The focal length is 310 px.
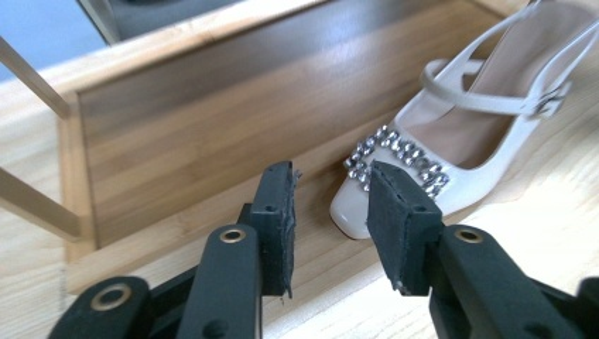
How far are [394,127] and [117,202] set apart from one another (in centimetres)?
20.9

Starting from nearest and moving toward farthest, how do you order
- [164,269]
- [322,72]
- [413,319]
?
[413,319] → [164,269] → [322,72]

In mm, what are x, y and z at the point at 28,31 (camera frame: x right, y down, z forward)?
(-821, -419, 925)

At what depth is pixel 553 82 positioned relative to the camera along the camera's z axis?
7.59 inches

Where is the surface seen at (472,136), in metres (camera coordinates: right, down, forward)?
(0.125, -0.024, 0.220)

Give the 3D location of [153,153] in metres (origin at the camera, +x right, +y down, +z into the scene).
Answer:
(-0.122, -0.014, 0.255)

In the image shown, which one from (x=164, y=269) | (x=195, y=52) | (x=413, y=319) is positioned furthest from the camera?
(x=195, y=52)

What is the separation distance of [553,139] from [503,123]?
0.068m

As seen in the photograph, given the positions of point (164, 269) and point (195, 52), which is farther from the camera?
point (195, 52)

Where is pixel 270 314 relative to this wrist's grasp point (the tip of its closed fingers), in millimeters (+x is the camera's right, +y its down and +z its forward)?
(-27, 80, 71)

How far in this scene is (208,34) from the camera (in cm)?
33.8

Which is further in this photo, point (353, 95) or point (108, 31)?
point (108, 31)

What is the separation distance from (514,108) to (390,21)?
19.2 centimetres

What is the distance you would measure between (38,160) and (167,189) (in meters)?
0.135

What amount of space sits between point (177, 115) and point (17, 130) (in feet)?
0.525

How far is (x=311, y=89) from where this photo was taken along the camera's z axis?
0.283 m

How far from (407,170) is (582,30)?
0.157 metres

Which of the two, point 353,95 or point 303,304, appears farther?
point 353,95

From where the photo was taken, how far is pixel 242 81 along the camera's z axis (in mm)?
297

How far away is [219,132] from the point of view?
10.37 inches

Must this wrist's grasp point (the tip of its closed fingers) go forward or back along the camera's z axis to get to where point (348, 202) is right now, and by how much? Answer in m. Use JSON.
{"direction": "forward", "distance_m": 0.079}

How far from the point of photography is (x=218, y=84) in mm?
297

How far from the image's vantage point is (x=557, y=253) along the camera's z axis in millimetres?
191

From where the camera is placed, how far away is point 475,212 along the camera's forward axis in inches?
8.26

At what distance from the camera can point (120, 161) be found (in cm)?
25.3

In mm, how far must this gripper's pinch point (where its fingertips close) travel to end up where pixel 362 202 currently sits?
82

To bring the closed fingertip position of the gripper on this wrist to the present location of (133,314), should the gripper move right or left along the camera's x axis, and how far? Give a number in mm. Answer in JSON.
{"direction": "left", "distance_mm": 38}
